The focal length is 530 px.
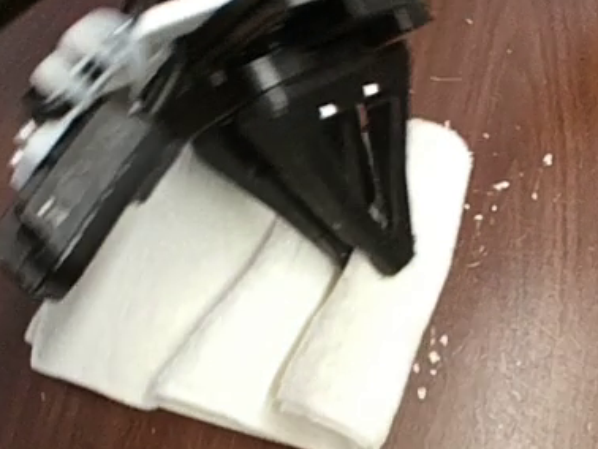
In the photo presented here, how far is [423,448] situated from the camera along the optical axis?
17.8 centimetres

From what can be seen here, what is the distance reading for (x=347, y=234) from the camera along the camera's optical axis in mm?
174

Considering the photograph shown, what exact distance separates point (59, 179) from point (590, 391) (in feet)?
0.659

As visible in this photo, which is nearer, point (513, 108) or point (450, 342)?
point (450, 342)

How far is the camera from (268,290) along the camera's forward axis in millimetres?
193

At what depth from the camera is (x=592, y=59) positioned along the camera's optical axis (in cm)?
28.0

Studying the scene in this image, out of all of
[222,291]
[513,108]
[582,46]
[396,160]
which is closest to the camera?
[396,160]

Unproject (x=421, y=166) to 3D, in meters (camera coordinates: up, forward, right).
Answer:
(0.022, 0.197, 0.046)

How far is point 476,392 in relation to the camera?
187mm

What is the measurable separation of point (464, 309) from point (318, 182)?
88 millimetres

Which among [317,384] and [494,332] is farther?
[494,332]

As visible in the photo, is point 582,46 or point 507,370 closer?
point 507,370

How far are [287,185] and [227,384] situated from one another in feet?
0.232

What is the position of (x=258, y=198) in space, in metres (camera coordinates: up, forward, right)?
(0.009, 0.181, -0.014)

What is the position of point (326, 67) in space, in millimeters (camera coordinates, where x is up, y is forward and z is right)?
(46, 153, 8)

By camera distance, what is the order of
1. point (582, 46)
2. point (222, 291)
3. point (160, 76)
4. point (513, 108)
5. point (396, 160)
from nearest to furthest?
point (160, 76)
point (396, 160)
point (222, 291)
point (513, 108)
point (582, 46)

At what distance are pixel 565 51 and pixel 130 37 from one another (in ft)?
0.864

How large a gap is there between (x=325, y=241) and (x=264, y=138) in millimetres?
53

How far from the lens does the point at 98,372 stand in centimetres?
18.7

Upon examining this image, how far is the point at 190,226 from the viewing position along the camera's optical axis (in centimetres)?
20.9

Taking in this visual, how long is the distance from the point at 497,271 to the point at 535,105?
104 mm

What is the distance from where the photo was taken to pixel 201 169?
21.7 centimetres

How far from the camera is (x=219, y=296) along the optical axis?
0.199m
